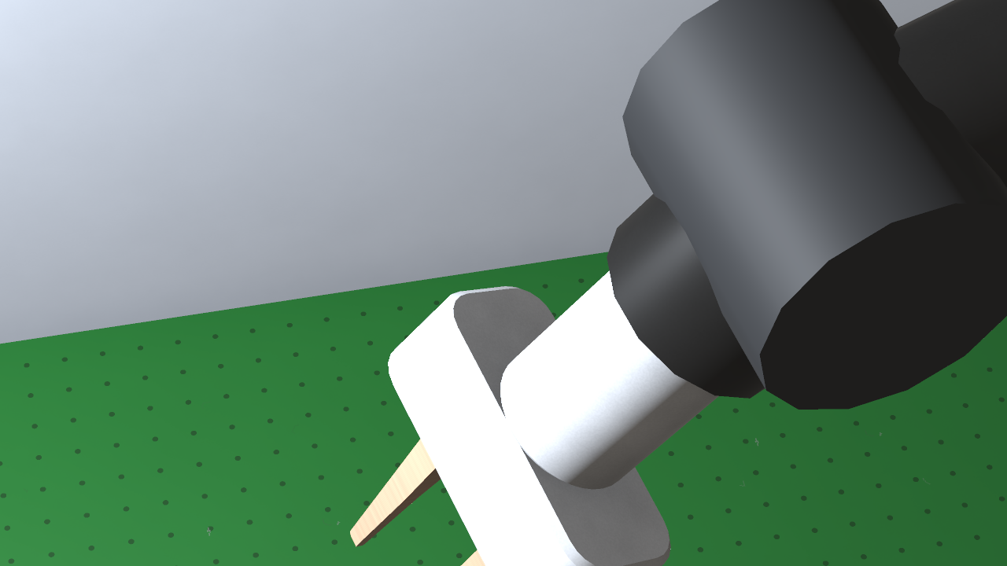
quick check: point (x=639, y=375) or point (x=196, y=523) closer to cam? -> The nearer one is point (x=639, y=375).
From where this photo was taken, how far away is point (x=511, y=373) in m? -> I'd estimate 0.978 m.
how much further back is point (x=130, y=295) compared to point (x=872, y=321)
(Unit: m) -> by 0.636 m
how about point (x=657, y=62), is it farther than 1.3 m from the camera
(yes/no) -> No.
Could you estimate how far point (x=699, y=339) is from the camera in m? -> Maybe 0.905 m.
